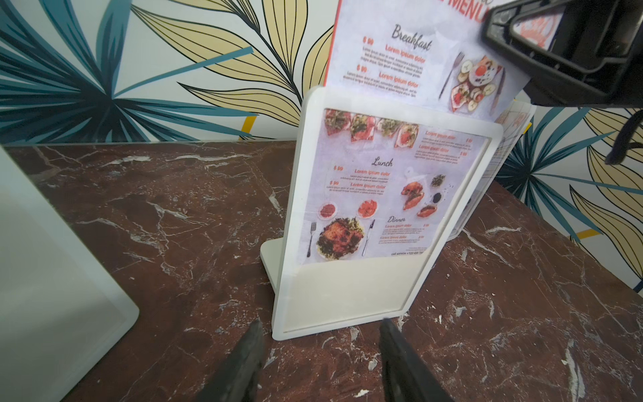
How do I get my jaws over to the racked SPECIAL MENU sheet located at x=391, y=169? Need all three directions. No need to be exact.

I can touch the racked SPECIAL MENU sheet located at x=391, y=169 with my fingertips by moving 5 cm right, 3 cm up and 9 cm forward.

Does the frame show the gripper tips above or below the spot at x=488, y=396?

In the frame, the gripper tips are above the spot at x=488, y=396.

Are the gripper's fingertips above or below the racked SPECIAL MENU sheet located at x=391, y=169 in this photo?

The gripper's fingertips appear below the racked SPECIAL MENU sheet located at x=391, y=169 in the photo.

